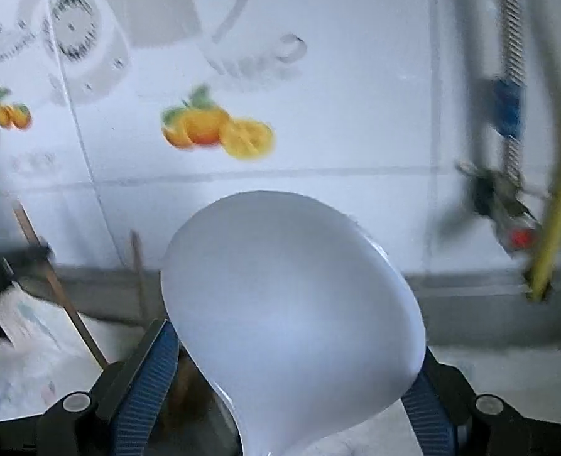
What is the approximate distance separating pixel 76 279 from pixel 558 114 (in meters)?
0.532

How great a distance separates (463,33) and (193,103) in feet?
0.739

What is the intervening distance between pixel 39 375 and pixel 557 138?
0.645 m

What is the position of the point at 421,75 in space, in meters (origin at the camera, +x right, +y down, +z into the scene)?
(0.108, -0.116, 0.263)

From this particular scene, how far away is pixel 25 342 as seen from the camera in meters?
0.457

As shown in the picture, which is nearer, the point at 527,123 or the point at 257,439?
the point at 257,439

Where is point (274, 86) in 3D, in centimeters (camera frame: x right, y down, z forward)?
(-0.5, -11.1, 29.0)

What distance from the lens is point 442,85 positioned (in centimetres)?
26.4

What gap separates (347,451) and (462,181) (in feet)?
0.876

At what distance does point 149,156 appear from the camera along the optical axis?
34.1 centimetres

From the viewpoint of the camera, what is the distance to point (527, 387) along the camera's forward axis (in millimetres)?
314

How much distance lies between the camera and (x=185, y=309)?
10.5 cm

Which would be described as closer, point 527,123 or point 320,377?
point 320,377

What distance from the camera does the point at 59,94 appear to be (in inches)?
12.61

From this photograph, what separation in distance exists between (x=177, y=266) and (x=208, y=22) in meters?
0.239

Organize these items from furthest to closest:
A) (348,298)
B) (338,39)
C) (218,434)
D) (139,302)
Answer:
1. (139,302)
2. (218,434)
3. (338,39)
4. (348,298)

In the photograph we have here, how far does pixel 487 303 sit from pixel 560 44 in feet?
0.805

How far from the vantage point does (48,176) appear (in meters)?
0.376

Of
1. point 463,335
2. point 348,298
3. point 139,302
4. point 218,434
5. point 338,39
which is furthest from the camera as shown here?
point 139,302

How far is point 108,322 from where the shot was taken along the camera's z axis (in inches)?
17.15

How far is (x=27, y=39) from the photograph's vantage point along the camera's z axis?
11.47 inches

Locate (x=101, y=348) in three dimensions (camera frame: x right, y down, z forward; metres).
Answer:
(-0.232, 0.157, 0.446)
